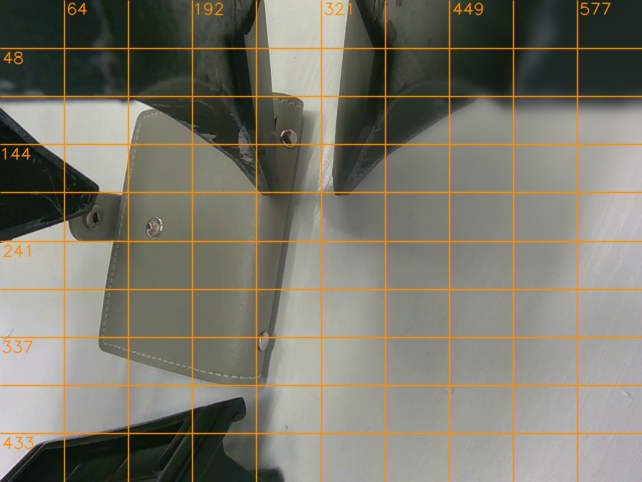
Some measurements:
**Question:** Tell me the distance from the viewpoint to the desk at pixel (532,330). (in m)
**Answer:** 0.113 metres.

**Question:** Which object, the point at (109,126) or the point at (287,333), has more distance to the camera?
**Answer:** The point at (109,126).

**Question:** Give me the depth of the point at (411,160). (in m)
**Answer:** 0.139 metres.

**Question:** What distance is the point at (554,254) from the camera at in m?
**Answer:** 0.113 metres.

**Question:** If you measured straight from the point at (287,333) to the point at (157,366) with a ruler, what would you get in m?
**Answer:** 0.050 metres.

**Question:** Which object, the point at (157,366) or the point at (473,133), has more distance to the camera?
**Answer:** The point at (157,366).

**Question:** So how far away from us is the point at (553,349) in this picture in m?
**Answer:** 0.110 metres.

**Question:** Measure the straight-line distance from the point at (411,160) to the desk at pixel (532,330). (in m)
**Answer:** 0.061 metres.

